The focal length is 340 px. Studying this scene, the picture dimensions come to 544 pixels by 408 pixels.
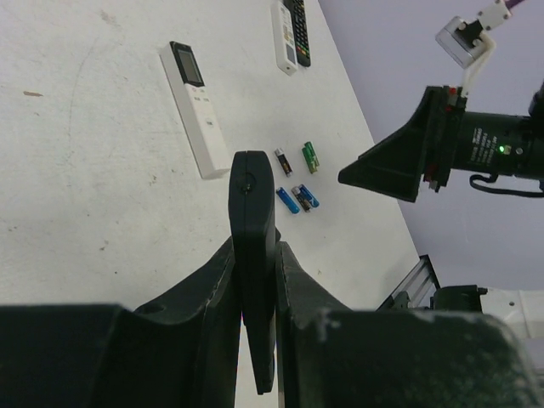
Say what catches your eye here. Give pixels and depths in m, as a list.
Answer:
- black remote (299, 32): 0.635 m

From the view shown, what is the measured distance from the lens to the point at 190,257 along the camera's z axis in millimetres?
319

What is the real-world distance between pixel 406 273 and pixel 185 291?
0.703 metres

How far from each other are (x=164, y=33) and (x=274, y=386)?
41.1 centimetres

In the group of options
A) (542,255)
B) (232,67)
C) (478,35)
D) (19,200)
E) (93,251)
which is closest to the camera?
(19,200)

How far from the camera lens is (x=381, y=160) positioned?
312 millimetres

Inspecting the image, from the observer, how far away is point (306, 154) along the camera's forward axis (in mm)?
536

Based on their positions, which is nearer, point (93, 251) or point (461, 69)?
point (93, 251)

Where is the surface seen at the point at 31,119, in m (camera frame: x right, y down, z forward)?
(-0.181, -0.067, 0.250)

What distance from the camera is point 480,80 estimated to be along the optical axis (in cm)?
68.8

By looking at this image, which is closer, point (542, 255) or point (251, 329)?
point (251, 329)

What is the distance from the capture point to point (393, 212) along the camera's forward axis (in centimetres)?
76.1

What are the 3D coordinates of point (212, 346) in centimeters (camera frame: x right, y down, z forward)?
(-1.2, 2.9, 7.0)

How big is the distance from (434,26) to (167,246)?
75.4 cm

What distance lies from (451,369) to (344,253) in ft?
1.711

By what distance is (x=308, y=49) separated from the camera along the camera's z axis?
65.0cm

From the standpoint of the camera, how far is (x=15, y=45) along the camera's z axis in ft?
0.850

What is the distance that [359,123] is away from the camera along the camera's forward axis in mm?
774
